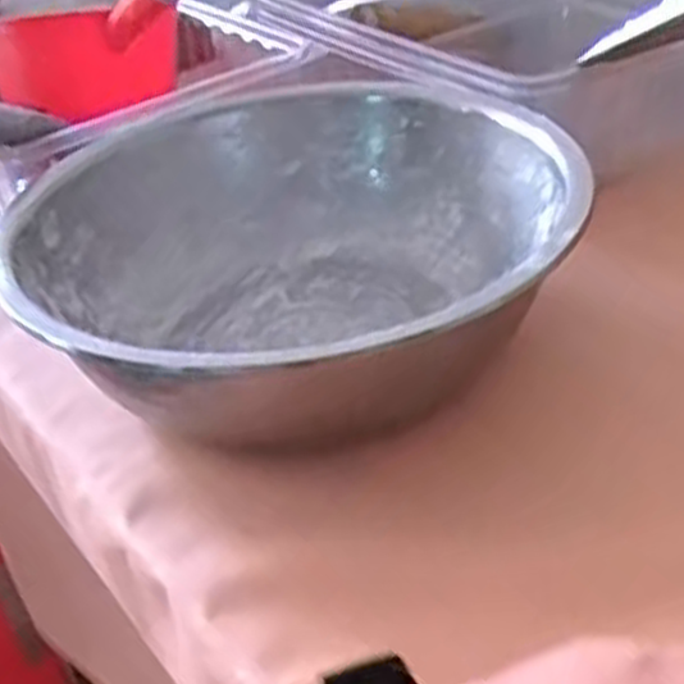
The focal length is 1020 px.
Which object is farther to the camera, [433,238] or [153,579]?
[433,238]

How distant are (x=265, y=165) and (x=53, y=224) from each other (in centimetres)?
16.4

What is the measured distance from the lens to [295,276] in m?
0.72

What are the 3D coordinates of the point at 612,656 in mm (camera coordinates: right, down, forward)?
(64, 74, 239)

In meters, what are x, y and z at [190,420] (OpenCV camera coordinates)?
(-0.079, 0.041, 0.529)

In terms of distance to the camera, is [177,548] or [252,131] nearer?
[177,548]

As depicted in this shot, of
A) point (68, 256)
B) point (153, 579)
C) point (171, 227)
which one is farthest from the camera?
point (171, 227)

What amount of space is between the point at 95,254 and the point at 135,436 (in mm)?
154

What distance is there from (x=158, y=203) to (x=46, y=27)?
0.23 m

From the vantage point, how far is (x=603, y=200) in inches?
28.48

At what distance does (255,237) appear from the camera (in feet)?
2.43

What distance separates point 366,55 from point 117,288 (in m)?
0.28

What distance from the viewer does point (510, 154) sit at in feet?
2.15

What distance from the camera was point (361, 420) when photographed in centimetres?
56.2

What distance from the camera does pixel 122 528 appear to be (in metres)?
0.53

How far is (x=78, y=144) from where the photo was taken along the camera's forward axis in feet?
2.26

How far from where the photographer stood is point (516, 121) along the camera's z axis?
24.31 inches

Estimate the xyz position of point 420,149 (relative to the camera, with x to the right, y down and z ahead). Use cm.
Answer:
(5.5, -13.5, 71.9)

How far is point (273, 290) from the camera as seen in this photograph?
0.71m

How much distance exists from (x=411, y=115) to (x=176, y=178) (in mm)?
170

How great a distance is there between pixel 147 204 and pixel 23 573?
54.0 centimetres

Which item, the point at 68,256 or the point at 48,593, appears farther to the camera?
the point at 48,593

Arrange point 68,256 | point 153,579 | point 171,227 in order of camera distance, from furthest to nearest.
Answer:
1. point 171,227
2. point 68,256
3. point 153,579
